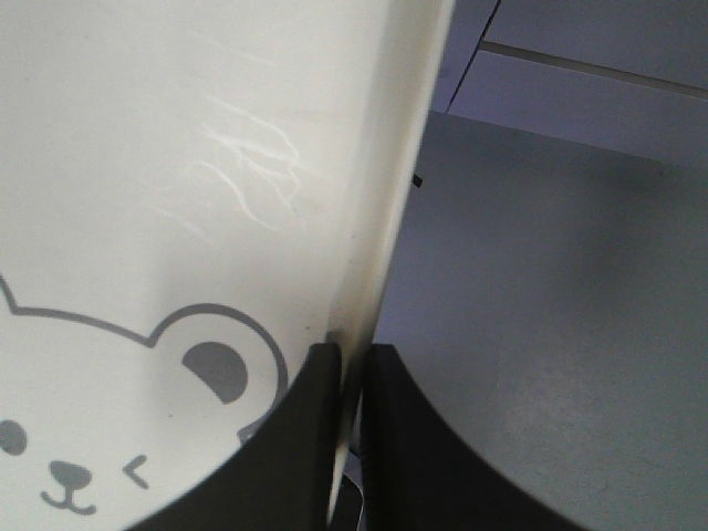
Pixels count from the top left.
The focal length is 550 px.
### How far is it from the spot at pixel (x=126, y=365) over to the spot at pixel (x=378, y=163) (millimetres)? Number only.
84

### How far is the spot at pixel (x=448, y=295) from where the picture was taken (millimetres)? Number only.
1062

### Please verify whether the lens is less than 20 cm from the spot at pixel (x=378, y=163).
Yes.

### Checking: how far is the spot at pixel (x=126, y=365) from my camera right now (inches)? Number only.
5.7

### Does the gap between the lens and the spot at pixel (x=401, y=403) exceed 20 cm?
No.

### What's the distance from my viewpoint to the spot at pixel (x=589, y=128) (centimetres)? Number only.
81.8

